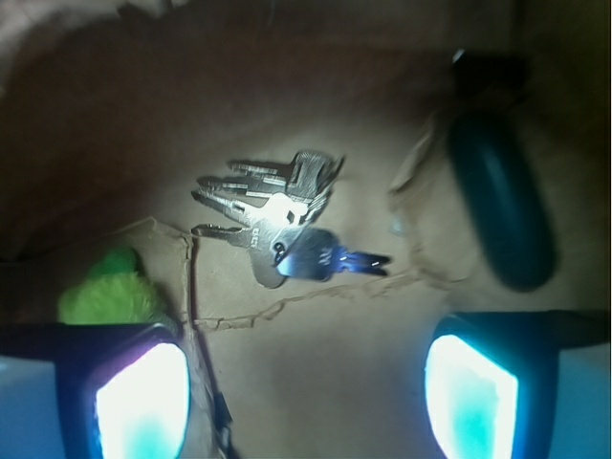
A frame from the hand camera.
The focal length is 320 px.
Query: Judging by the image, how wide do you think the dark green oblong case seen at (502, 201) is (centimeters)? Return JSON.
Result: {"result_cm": 2.5}
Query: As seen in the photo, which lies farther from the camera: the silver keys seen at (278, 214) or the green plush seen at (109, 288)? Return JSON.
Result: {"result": "silver keys"}
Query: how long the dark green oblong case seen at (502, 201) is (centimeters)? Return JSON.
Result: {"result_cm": 7.4}
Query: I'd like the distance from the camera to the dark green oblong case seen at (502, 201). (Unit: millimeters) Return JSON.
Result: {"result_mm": 115}
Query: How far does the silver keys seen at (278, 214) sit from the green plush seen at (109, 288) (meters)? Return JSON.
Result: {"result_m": 0.078}
